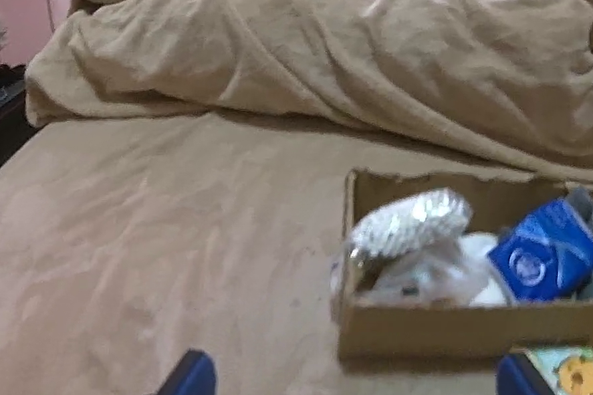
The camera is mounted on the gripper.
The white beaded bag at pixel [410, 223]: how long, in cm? around 8.0 cm
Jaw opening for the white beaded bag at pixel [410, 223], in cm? 3.3 cm, roughly.
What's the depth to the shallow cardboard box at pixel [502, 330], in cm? That's 23.0 cm.
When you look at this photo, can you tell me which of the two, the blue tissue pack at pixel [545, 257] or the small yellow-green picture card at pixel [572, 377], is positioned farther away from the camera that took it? The blue tissue pack is more distant.
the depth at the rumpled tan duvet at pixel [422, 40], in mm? 400 mm or so.
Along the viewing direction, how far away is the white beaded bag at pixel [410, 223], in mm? The white beaded bag at pixel [410, 223] sits about 246 mm away.
